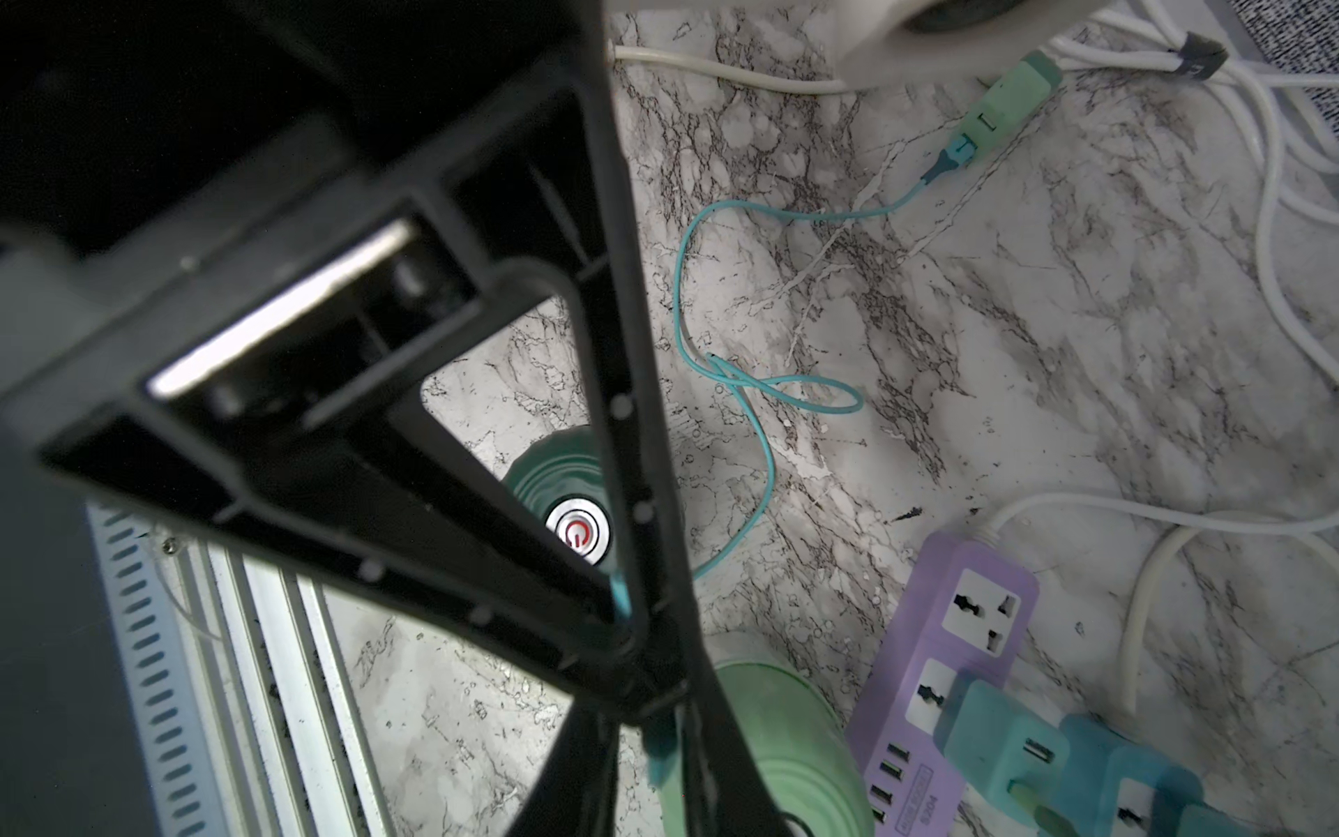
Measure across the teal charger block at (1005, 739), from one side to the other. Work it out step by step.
Real size ≈ 4.1 cm
Edges: (974, 787), (1026, 708)
Size in pixels = √((1026 - 974)² + (787 - 708)²) = 95 px
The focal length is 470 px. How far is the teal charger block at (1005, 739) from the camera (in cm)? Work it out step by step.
Distance = focal length · real size / size in pixels = 470 · 4.1 / 95 = 20.3 cm
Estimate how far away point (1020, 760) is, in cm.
20.3
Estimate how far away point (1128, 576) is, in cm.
28.5
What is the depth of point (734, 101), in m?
0.336
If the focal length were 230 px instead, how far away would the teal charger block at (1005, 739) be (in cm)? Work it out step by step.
Distance = focal length · real size / size in pixels = 230 · 4.1 / 95 = 9.9 cm
